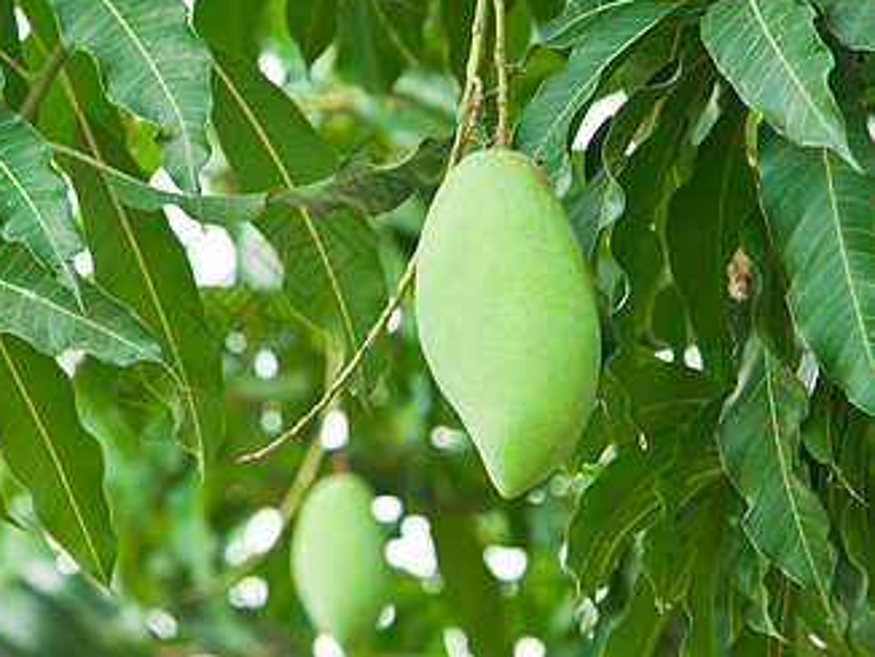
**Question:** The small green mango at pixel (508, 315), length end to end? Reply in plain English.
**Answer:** Estimated 118 mm.

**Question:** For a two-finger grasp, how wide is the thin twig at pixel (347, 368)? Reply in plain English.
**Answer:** Probably around 4 mm.

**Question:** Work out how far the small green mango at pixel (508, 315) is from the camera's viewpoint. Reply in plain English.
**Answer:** About 871 mm from the camera.

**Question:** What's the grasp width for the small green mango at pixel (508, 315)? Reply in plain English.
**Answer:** Just about 62 mm.

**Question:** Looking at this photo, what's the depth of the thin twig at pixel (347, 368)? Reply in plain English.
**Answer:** 943 mm from the camera.

